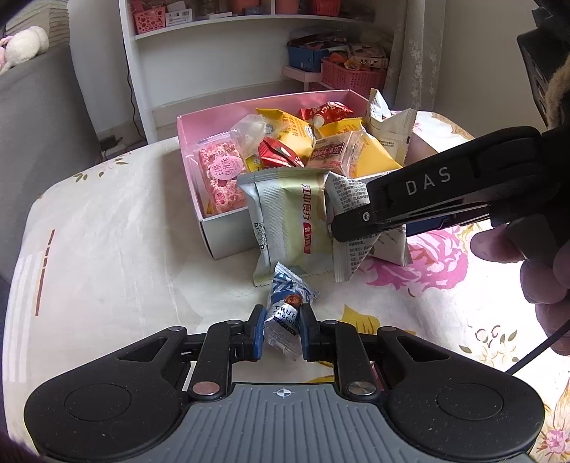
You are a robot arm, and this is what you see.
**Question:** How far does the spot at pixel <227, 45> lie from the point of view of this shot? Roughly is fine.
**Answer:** 0.85 meters.

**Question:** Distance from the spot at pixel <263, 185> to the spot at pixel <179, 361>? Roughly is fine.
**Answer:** 0.11 meters.

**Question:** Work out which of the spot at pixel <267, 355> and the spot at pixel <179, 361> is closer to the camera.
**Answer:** The spot at pixel <179, 361>.

